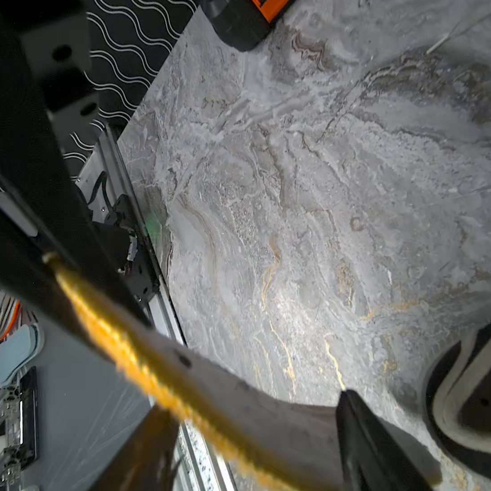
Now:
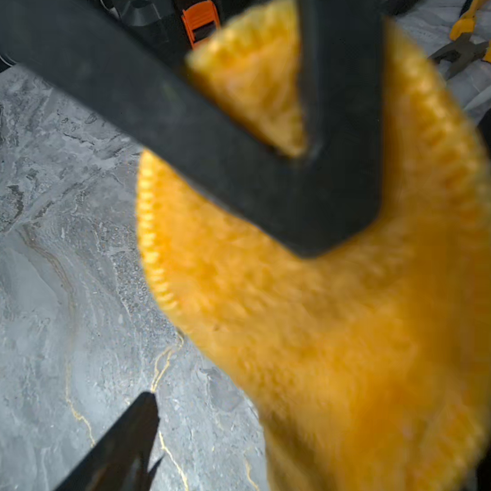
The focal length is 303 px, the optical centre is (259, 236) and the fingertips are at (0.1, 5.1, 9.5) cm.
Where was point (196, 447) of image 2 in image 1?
[292, 331]
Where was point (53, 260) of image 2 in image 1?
[198, 215]
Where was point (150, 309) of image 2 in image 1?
[256, 241]
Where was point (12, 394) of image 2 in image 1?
[190, 298]
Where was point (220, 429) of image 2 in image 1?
[308, 320]
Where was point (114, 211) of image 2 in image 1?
[227, 173]
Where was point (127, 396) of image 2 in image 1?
[249, 298]
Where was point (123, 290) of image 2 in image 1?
[239, 229]
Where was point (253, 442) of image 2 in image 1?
[331, 330]
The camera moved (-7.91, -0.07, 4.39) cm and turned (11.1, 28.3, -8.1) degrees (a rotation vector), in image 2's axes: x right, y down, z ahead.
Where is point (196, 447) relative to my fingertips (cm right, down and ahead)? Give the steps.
In image 1: (292, 331)
Lens distortion: small
With the camera's turn undone = (292, 331) rotated by (-11.1, -28.3, 8.1) degrees = (110, 406)
Shift in x = 110 - 196 = -86 px
Pixels from centre = 110 - 259 = -149 px
Depth = (focal length * move right - pixels from centre * move ahead) / shift = (303 * (-7.91) - (-149) * 4.39) / (-86) = (-2396.73 - (-654.11)) / (-86) = -1742.62 / (-86) = 20.3 cm
Right of the camera ~ -4.3 cm
Down from the camera ~ 13.2 cm
From the fingertips = (right, down, depth) - fingertips = (-4.3, 13.2, 20.3) - (0.1, 5.1, 9.5) = (-4.4, 8.1, 10.8) cm
Between the fingers? no
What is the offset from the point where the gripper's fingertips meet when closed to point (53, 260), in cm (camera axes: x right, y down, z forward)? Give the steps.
In image 1: (198, 215)
Lens distortion: small
With the camera's turn undone = (198, 215) rotated by (-11.1, -28.3, 8.1) degrees = (8, 254)
Shift in x = 8 - 53 = -45 px
Pixels from centre = 8 - 259 = -251 px
Depth = (focal length * move right - pixels from centre * move ahead) / shift = (303 * (-7.91) - (-251) * 4.39) / (-45) = (-2396.73 - (-1101.89)) / (-45) = -1294.84 / (-45) = 28.8 cm
Right of the camera ~ -19.6 cm
Down from the camera ~ 2.1 cm
From the fingertips = (right, down, depth) - fingertips = (-19.6, 2.1, 28.8) - (0.1, 5.1, 9.5) = (-19.7, -3.0, 19.3) cm
Between the fingers? no
